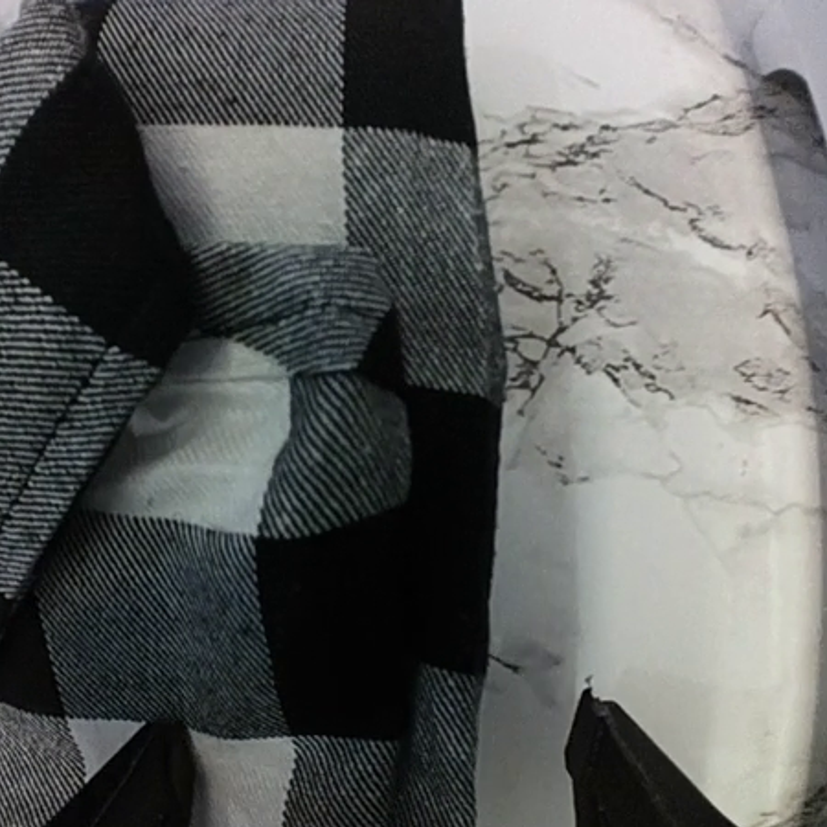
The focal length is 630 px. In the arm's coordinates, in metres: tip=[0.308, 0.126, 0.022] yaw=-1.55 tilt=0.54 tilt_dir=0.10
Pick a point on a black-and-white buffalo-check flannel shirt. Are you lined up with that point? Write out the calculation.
Black-and-white buffalo-check flannel shirt: at (100, 552)
Going straight down, the gripper lands at: (366, 756)
Offset right in the picture ≈ -0.033 m
Offset up in the picture ≈ 0.036 m
Picture right, in the arm's axes = (cos(yaw), sin(yaw)) = (cos(-1.55), sin(-1.55)) = (0.021, -1.000)
Picture up, in the arm's axes = (-sin(yaw), cos(yaw)) = (1.000, 0.021)
Move = offset right × picture right + offset up × picture up = -0.033 × (0.021, -1.000) + 0.036 × (1.000, 0.021) = (0.035, 0.034) m
Goal = tip + move = (0.308, 0.126) + (0.035, 0.034) = (0.343, 0.160) m
Distance to move = √(0.035² + 0.034²) = 0.049 m
Lined up (within 0.02 m)? 0.049 ≥ 0.02, so no
